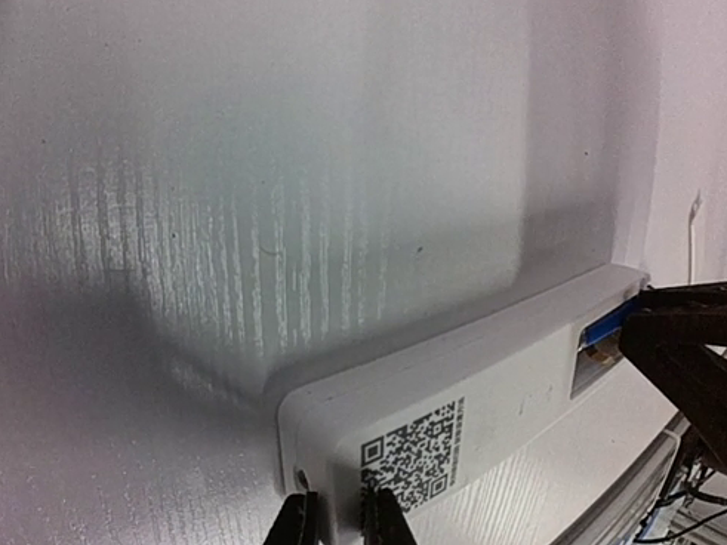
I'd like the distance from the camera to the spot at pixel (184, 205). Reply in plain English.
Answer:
The spot at pixel (184, 205) lies at roughly 7.6cm from the camera.
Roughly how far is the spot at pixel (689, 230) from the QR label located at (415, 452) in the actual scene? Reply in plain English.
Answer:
The distance of the spot at pixel (689, 230) from the QR label located at (415, 452) is about 25.1cm.
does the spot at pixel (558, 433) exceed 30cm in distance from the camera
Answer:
nope
